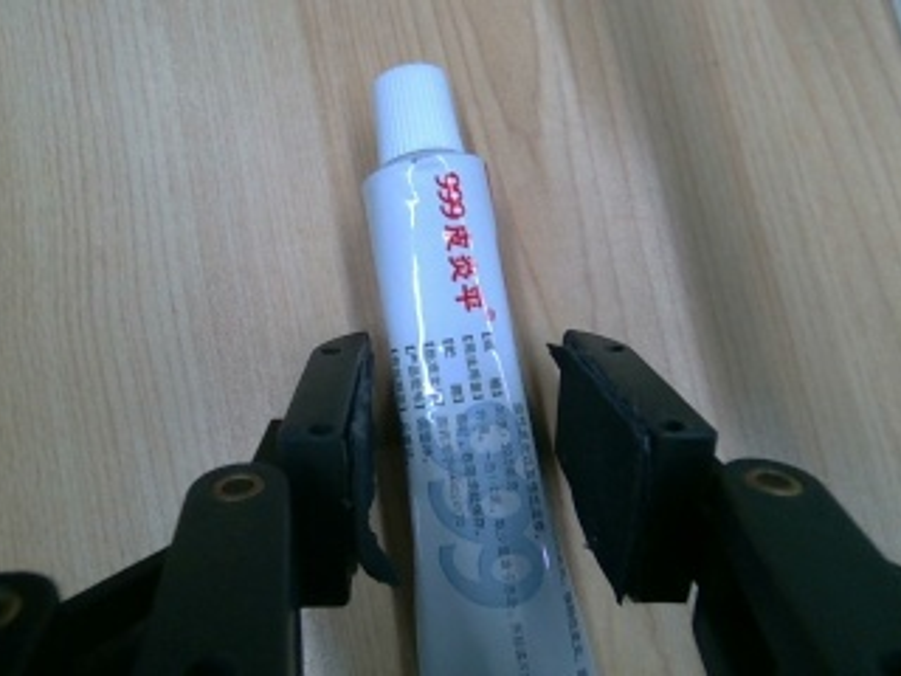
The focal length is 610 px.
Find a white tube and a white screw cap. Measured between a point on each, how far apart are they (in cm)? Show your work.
White tube: pixel (496, 606), depth ≈ 9.2 cm
White screw cap: pixel (415, 102), depth ≈ 10.4 cm
Difference in the image plane ≈ 8.2 cm
Depth difference = 10.4 - 9.2 = 1.2 cm
Total distance = sqrt(difference in the image plane^2 + depth difference^2) = sqrt(8.2^2 + 1.2^2) = 8.3 cm
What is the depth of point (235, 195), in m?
0.12
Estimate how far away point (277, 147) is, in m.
0.12
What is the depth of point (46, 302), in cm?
11.7
